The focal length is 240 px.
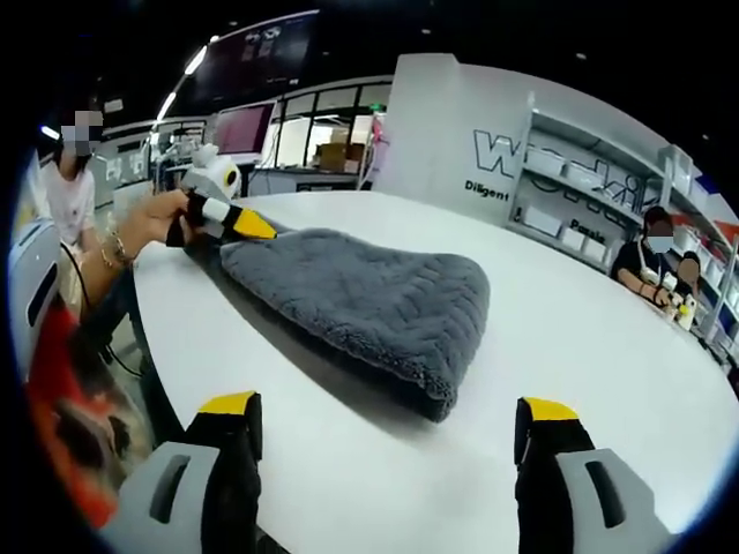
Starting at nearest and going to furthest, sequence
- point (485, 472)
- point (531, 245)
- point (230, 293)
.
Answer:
point (485, 472) → point (230, 293) → point (531, 245)

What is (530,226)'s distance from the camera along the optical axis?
2.014m

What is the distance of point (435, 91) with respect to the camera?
2.094m

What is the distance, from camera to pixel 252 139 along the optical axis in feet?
2.310

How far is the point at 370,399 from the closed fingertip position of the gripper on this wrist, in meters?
0.036

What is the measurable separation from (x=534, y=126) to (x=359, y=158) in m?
2.155

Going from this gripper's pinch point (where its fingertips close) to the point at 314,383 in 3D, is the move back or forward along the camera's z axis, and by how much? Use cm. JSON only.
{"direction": "forward", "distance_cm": 2.6}

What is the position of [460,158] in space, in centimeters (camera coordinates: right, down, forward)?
(86.6, -144.5, 236.9)

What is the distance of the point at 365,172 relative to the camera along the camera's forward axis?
8.723ft

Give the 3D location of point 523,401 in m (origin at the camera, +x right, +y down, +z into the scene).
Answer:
(0.067, 0.054, 0.094)

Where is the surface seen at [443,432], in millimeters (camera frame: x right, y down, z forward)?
(39, 93, 133)

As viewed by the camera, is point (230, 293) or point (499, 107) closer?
point (230, 293)

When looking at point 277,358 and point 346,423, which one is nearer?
point 346,423

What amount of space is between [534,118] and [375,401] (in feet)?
8.385

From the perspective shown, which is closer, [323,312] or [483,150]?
[323,312]

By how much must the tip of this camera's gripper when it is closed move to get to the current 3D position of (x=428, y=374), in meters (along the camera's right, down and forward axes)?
(0.012, -0.012, -0.012)

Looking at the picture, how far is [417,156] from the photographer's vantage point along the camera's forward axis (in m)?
2.498

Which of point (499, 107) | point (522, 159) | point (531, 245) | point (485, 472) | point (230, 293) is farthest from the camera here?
point (499, 107)

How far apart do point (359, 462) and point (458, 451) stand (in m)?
0.061

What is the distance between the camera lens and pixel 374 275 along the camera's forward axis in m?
0.232

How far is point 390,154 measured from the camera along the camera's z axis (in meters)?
2.580

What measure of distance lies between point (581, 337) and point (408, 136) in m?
2.836

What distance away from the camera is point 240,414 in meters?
0.076

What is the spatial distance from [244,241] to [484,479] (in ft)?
1.026

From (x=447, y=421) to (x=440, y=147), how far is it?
2.865 m

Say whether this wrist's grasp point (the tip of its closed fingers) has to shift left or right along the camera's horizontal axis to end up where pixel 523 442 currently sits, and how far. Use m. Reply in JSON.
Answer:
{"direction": "right", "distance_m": 0.046}

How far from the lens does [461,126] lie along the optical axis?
7.235ft
